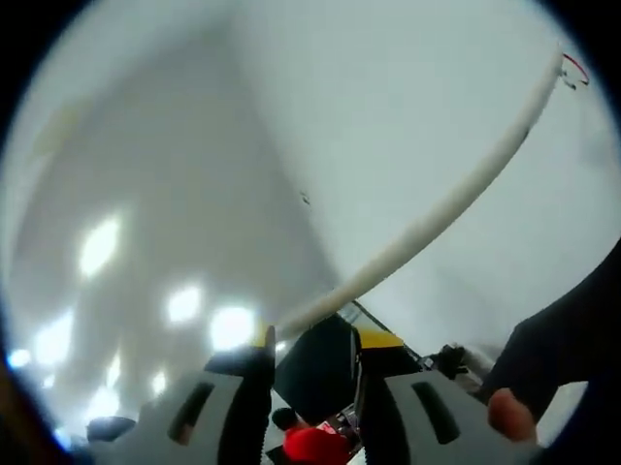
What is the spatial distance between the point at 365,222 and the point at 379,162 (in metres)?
0.426

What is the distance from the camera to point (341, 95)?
557 mm

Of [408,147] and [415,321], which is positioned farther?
[415,321]

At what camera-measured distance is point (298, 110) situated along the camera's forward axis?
80.7 centimetres

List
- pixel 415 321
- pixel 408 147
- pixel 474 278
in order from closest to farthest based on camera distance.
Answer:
1. pixel 408 147
2. pixel 474 278
3. pixel 415 321

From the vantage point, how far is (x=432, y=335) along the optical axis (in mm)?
1245

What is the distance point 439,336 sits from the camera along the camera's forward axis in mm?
1156

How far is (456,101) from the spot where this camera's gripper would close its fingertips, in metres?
0.485

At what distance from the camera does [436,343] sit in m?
1.277

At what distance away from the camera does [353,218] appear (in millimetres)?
1111

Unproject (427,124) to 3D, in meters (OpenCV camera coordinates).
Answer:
(0.288, -0.276, 0.406)

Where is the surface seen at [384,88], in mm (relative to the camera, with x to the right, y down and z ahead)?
(190, -386, 421)

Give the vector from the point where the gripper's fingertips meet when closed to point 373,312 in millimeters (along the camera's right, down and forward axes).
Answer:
(702, 877, 2121)

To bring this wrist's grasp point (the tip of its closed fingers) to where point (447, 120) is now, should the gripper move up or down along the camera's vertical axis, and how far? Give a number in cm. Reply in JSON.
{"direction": "up", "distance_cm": 32.0}

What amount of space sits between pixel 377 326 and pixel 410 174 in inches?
89.43

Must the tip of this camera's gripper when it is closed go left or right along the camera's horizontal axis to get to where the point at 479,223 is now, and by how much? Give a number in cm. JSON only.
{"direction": "right", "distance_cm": 47.0}

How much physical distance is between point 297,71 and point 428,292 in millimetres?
1189

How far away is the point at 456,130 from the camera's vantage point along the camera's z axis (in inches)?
13.71

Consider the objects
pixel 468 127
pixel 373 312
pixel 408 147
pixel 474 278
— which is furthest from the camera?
pixel 373 312

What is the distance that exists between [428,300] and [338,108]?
1.060 m

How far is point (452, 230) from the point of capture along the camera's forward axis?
22.41 inches

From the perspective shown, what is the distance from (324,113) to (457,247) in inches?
27.25

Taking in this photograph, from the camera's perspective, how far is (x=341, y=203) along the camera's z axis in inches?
44.11

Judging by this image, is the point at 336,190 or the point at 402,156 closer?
the point at 402,156

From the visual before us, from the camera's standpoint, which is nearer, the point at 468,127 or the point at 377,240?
the point at 468,127

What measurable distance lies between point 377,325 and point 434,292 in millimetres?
1696

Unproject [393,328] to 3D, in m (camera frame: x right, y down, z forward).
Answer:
(0.902, 1.067, 2.011)
